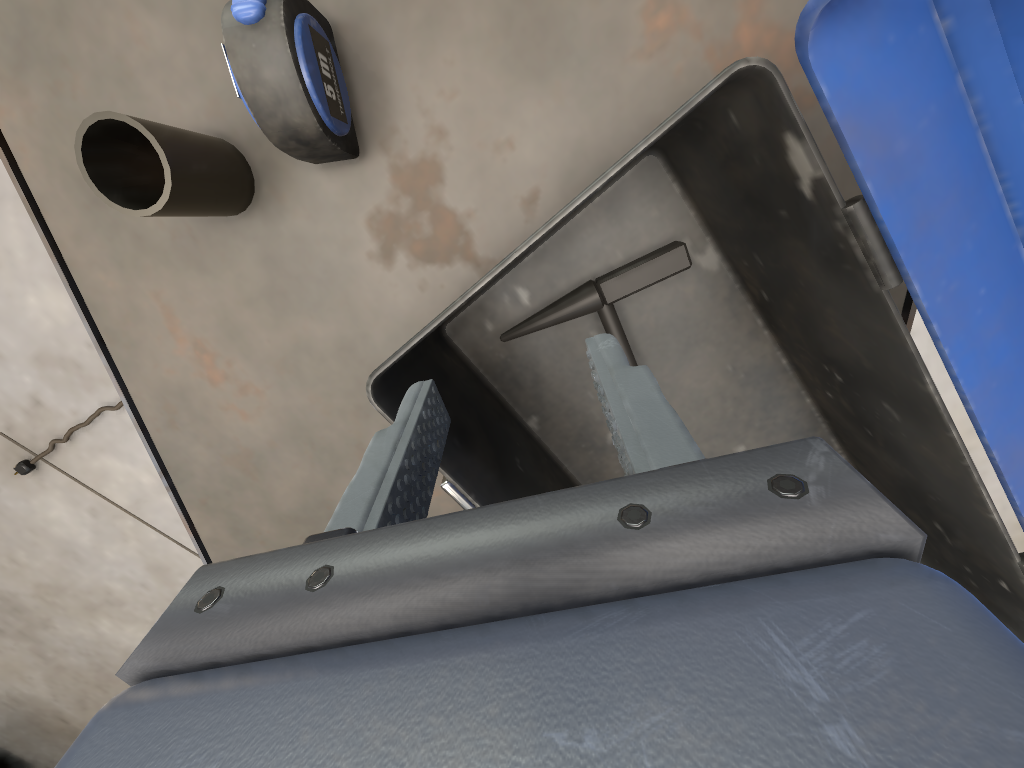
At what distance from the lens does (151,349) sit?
1.060 ft

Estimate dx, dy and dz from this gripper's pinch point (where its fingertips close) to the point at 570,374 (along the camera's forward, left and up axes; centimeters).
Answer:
(15.8, -4.4, 0.6)

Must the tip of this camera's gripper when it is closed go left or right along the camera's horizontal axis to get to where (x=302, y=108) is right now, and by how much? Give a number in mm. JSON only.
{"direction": "left", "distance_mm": 105}

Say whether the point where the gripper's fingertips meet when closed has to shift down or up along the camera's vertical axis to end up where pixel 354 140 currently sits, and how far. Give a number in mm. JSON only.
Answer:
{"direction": "up", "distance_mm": 150}

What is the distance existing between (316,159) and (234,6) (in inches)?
2.82

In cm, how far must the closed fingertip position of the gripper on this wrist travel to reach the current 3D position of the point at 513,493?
11.9

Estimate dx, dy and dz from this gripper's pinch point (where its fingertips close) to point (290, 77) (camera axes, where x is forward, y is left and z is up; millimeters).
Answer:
(41, 107, 145)

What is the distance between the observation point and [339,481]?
364mm

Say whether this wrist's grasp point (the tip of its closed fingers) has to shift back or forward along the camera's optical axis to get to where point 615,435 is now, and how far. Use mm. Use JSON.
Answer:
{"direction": "back", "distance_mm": 51}

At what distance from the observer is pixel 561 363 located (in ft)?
1.022

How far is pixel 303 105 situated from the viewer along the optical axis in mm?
205

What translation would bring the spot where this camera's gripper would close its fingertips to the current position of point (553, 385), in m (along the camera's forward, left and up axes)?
(0.162, -0.031, -0.002)

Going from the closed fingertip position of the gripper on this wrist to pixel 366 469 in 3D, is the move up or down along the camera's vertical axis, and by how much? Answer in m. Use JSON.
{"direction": "down", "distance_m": 0.025}

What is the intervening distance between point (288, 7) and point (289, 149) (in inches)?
2.40

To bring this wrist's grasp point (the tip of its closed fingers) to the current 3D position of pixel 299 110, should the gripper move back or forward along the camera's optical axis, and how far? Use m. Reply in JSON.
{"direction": "forward", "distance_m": 0.050}

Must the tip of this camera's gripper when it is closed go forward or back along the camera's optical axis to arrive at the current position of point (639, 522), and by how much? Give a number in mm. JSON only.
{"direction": "back", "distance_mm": 99}

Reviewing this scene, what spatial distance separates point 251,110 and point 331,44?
0.071 metres

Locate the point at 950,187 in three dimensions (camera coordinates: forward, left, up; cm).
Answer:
(15.4, -16.4, 7.3)

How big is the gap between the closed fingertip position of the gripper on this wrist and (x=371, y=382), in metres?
0.076

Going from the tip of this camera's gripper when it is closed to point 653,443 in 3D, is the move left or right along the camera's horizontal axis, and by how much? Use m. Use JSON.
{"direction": "right", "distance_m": 0.030}
